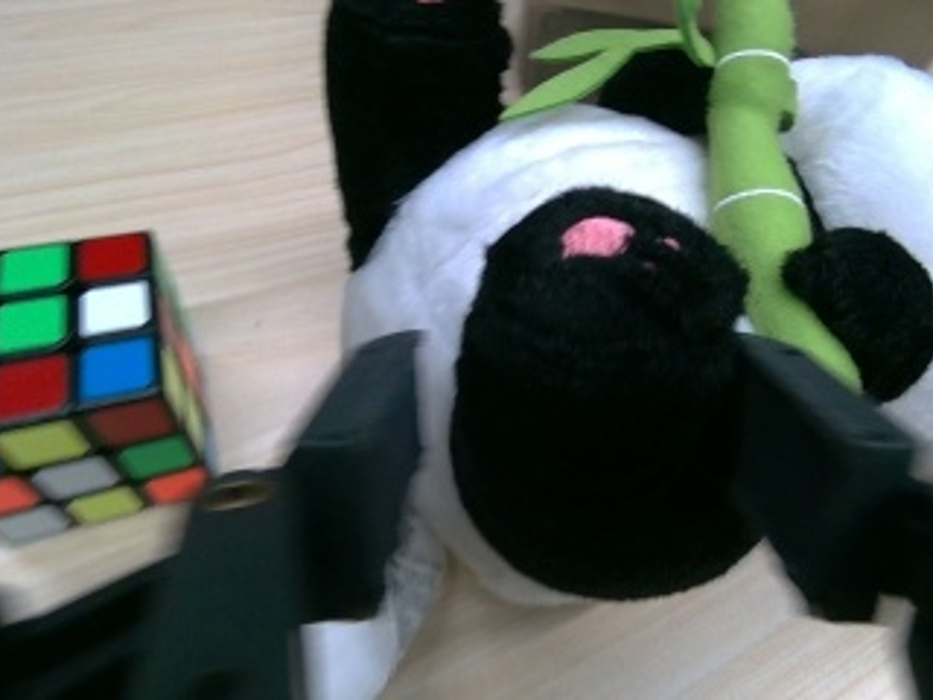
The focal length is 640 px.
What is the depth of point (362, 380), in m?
0.088
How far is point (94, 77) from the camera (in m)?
0.299
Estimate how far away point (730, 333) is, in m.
0.084
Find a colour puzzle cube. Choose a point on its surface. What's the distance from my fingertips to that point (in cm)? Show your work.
Where the fingertips would meet: pixel (572, 392), depth ≈ 11.4 cm
Colour puzzle cube: pixel (53, 401), depth ≈ 14.1 cm
Ahead = object depth - fingertip depth = 14.1 - 11.4 = 2.7 cm
Right of the fingertips ≈ -11.4 cm
Down from the fingertips ≈ 0.4 cm
Straight-line distance = √(ahead² + right² + down²) = √(2.7² + (-11.4)² + 0.4²) = 11.7 cm
